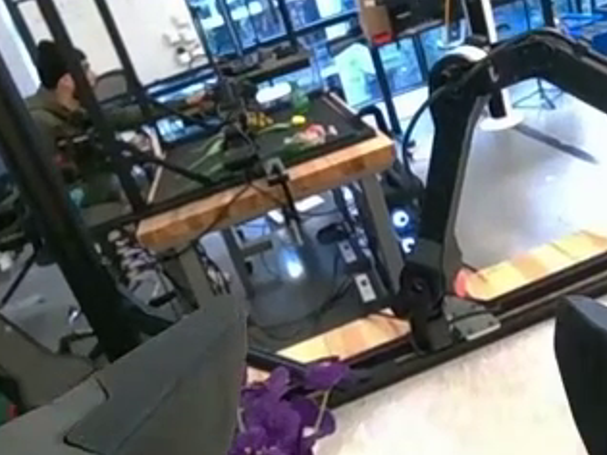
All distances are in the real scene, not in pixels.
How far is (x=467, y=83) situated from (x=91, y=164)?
155.7 cm

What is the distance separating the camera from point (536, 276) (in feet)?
2.998

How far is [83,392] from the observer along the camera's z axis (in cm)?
7.3

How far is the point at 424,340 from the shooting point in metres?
0.839

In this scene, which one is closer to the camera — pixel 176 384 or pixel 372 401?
pixel 176 384

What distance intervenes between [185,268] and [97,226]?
0.280 m

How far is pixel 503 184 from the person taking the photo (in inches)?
133.89

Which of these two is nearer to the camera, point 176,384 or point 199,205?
point 176,384

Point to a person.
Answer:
(52, 93)

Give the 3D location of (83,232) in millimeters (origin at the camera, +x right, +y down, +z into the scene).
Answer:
(-239, 5, 711)

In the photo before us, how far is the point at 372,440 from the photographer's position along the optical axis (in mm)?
773

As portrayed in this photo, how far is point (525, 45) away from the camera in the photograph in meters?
0.598

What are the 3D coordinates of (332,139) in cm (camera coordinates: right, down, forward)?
(8.8, -25.7, 184.7)

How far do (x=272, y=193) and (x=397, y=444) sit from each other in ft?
3.549

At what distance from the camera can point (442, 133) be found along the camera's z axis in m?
0.680

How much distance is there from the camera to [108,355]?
738 mm

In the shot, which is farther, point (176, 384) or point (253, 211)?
point (253, 211)

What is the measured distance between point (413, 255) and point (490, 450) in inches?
9.59
